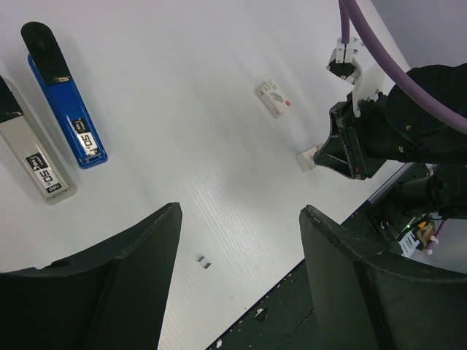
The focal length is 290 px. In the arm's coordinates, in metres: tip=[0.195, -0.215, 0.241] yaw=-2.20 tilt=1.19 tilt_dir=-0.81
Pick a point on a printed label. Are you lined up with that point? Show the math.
Printed label: at (47, 179)
Where the gripper would land if it went straight down: (165, 238)
Gap right in the picture ≈ -0.126 m
Gap up in the picture ≈ 0.051 m
Picture right, in the arm's axes = (cos(yaw), sin(yaw)) = (cos(-2.20), sin(-2.20)) = (-0.589, -0.808)
Picture up, in the arm's axes = (-sin(yaw), cos(yaw)) = (0.808, -0.589)
Move = gap right × picture right + gap up × picture up = -0.126 × (-0.589, -0.808) + 0.051 × (0.808, -0.589) = (0.115, 0.072) m
Target = tip + move = (0.195, -0.215) + (0.115, 0.072) = (0.310, -0.143) m
Length of the move = √(0.115² + 0.072²) = 0.136 m
Lined up (within 0.02 m)? 0.136 ≥ 0.02, so no
